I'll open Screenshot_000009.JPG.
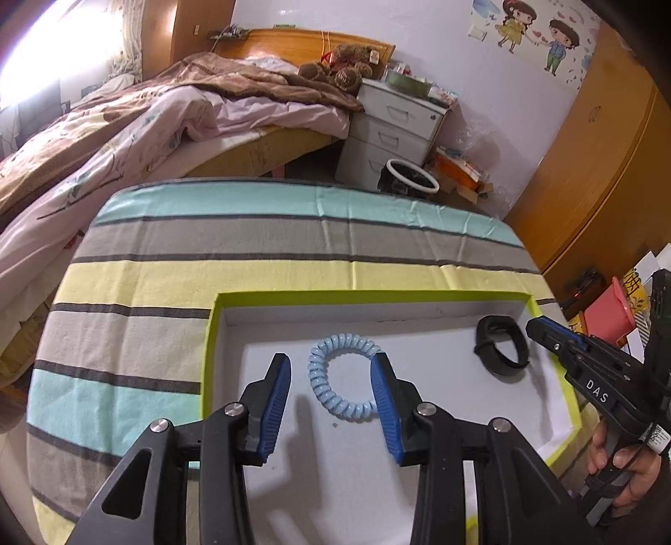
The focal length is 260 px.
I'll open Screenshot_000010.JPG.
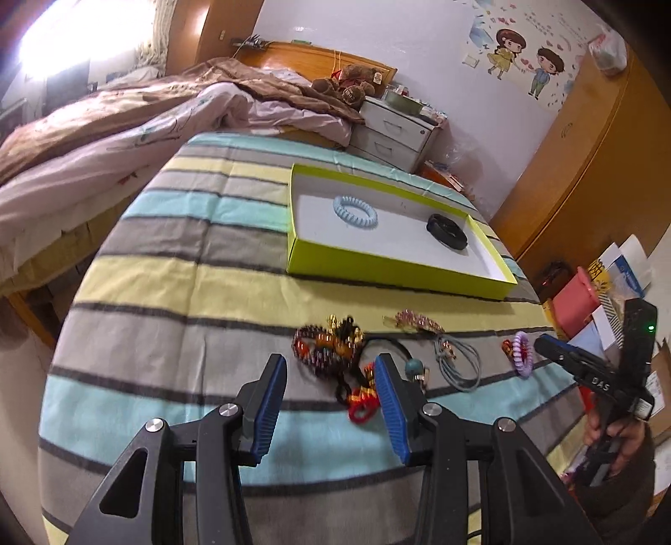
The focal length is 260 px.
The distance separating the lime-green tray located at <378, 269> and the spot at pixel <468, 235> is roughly 24 cm.
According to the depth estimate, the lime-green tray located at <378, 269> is 21 cm from the camera.
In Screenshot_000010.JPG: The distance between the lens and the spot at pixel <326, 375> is 15 cm.
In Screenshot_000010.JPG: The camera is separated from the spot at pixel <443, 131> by 130 cm.
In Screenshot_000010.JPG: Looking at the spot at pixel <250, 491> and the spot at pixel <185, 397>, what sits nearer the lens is the spot at pixel <250, 491>.
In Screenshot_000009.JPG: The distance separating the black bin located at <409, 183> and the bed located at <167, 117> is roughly 82 cm.
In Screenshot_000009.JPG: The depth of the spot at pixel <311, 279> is 19 cm.
